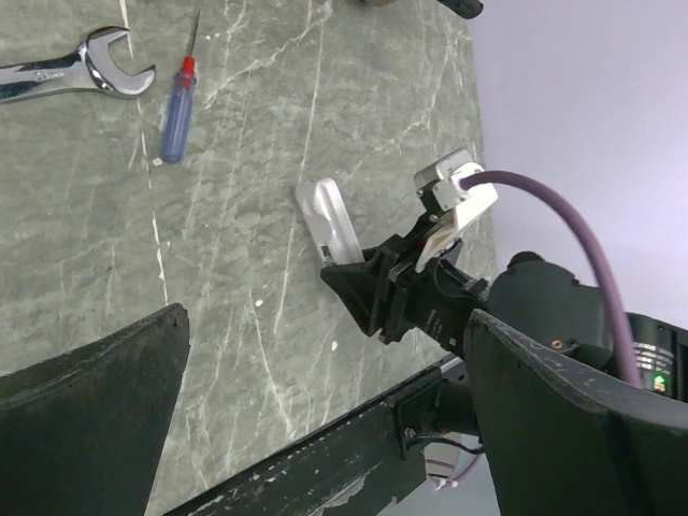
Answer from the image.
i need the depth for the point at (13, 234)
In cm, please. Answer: 27.5 cm
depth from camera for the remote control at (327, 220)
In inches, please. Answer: 16.6 in
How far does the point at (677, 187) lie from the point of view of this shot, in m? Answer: 0.646 m
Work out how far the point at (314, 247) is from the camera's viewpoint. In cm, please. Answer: 46.4 cm
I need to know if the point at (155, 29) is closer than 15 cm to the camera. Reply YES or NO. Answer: NO
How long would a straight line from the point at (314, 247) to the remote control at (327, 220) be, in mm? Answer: 51 mm
